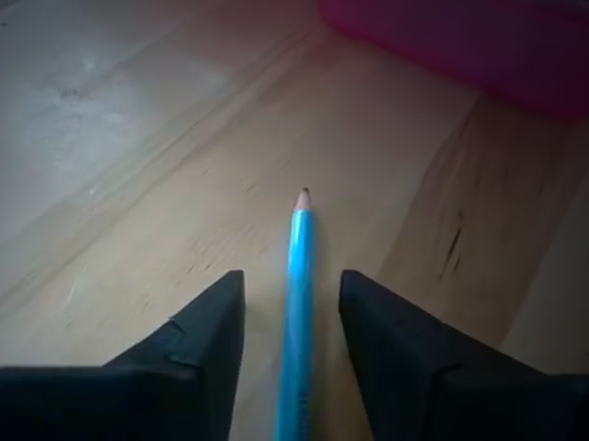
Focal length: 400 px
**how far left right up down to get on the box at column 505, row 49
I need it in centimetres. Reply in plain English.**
To face the box at column 505, row 49 head-on, the hand should translate 7.7 cm to the right and 6.6 cm up.

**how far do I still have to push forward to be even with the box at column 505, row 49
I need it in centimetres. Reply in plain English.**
The gripper's remaining advance to be level with the box at column 505, row 49 is 5.7 cm.

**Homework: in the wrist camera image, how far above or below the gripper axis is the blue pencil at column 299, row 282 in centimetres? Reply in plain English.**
Looking through the wrist camera, the vertical separation between the gripper's forward line and the blue pencil at column 299, row 282 is 0.6 cm up.

